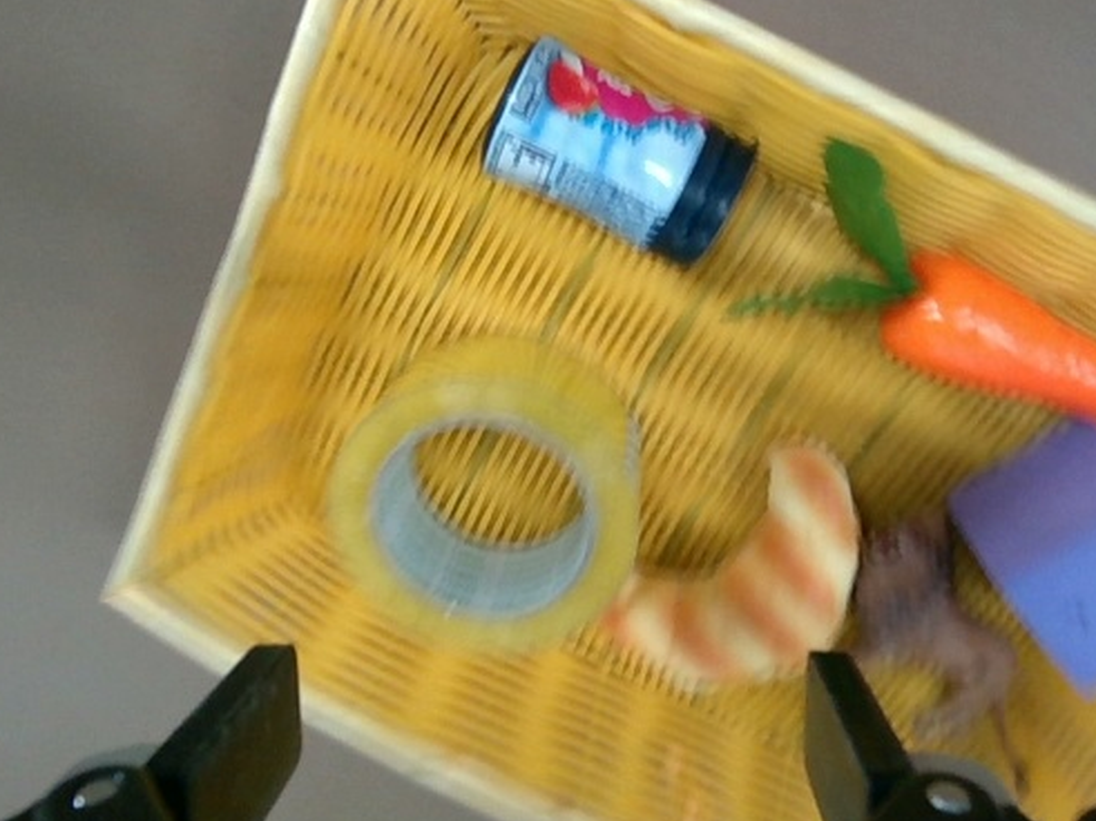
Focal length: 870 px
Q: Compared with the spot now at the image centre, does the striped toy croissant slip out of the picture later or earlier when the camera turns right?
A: later
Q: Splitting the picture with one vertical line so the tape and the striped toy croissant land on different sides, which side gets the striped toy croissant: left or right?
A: right
